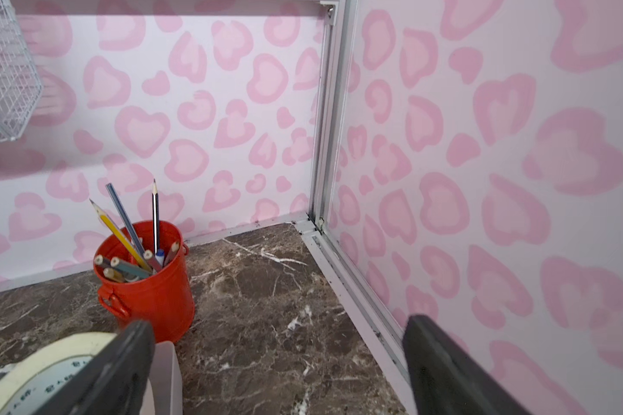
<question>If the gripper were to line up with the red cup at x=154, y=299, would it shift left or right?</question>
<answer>left</answer>
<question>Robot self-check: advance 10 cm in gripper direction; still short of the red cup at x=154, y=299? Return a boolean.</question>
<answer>true</answer>
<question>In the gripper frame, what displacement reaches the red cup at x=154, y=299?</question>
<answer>left: 13.0 cm; down: 16.7 cm; forward: 16.0 cm</answer>
